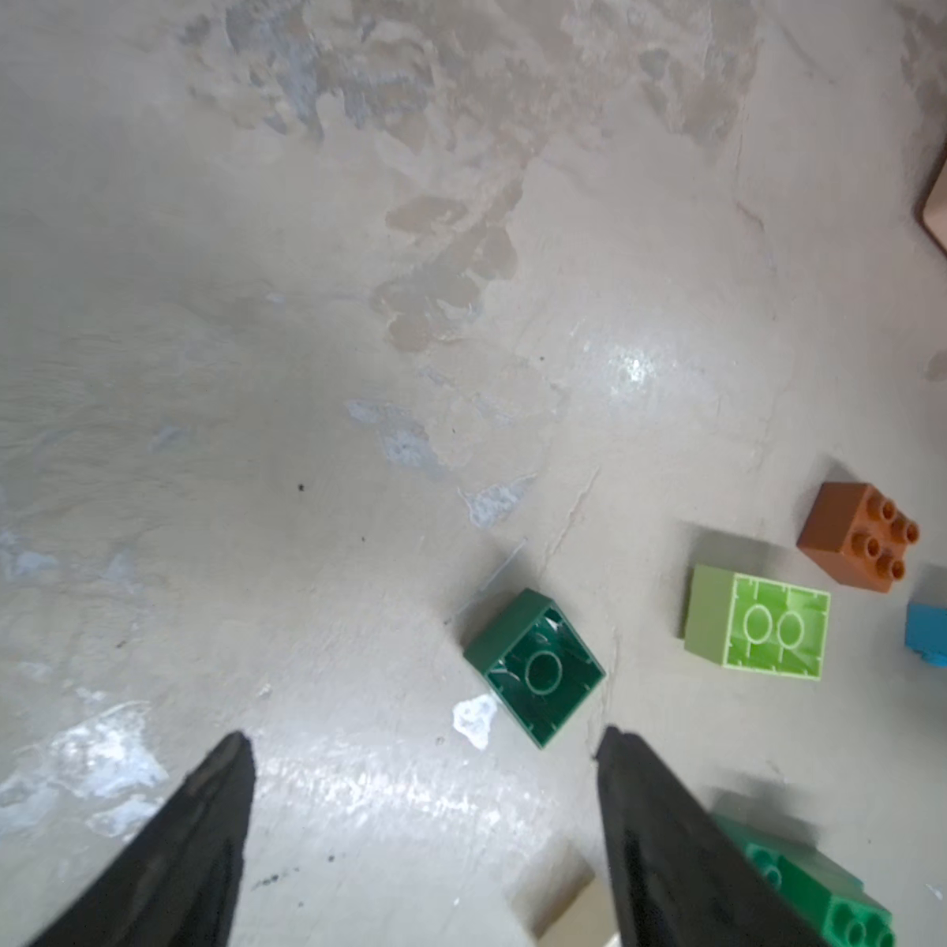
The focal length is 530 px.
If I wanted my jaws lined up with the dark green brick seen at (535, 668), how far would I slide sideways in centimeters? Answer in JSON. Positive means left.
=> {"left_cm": -3.1}
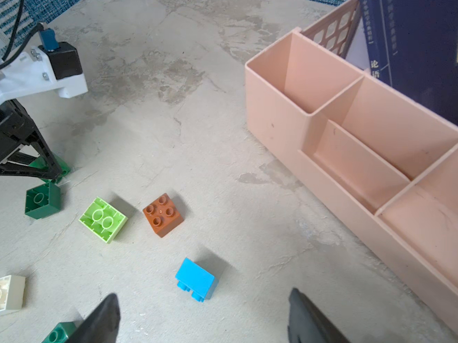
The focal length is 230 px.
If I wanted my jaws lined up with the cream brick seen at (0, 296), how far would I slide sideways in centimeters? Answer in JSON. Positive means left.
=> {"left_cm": 21.7}
